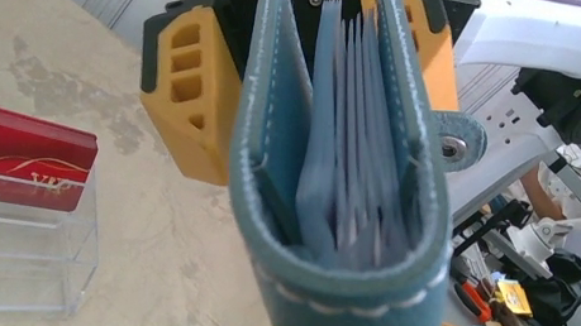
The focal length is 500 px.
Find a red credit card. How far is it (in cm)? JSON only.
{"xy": [19, 159], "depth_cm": 35.2}
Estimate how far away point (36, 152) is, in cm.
35.9
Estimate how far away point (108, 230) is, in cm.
44.7
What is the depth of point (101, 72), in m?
0.60
